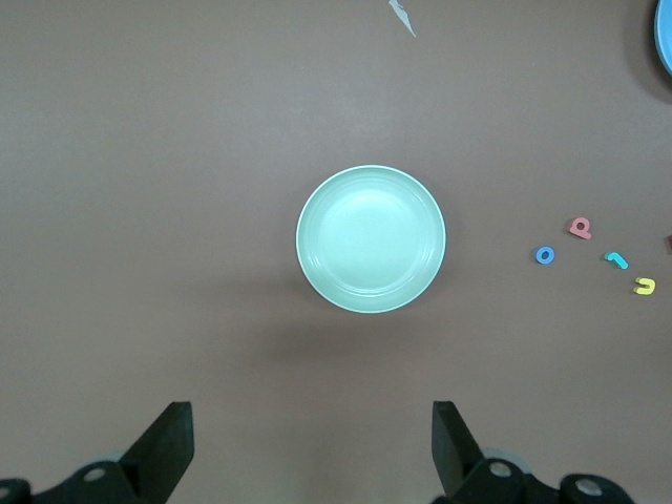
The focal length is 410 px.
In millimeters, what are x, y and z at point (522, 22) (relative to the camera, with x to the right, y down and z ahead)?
(235, -300, 517)

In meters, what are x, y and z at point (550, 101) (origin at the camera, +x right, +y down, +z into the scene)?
(0.280, -0.206, 0.534)

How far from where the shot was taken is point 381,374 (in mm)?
596

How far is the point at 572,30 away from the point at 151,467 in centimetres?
64.2

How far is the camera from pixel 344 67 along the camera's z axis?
20.60 inches

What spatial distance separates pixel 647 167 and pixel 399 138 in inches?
13.51

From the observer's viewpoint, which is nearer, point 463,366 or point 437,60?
point 437,60

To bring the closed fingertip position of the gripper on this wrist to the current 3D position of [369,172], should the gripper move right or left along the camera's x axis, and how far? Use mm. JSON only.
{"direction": "right", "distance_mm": 49}

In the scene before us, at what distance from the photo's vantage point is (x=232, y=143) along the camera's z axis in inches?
21.16

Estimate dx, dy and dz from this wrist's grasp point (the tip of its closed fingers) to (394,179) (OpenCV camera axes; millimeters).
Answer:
(83, -164, 371)

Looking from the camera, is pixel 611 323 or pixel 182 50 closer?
pixel 182 50

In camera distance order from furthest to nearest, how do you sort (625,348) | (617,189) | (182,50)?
(625,348), (617,189), (182,50)

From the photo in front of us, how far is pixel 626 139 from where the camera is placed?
1.785 ft

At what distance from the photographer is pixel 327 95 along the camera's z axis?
0.529 meters

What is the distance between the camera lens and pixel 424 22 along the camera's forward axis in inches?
20.27

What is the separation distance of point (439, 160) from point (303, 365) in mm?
346

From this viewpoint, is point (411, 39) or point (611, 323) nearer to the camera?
point (411, 39)

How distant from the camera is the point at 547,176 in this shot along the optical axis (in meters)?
0.552

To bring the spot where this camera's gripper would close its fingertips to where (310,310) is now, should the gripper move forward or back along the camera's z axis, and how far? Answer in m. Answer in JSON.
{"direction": "forward", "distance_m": 0.414}

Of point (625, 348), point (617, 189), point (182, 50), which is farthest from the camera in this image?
point (625, 348)

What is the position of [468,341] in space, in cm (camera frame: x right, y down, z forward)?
(18.8, 12.4, 59.0)

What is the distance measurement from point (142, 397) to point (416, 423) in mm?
410

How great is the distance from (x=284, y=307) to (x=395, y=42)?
38.2cm

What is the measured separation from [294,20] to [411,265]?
1.154 feet

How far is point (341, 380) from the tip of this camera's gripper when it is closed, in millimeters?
449

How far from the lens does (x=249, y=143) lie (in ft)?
1.764

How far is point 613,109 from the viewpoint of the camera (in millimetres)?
537
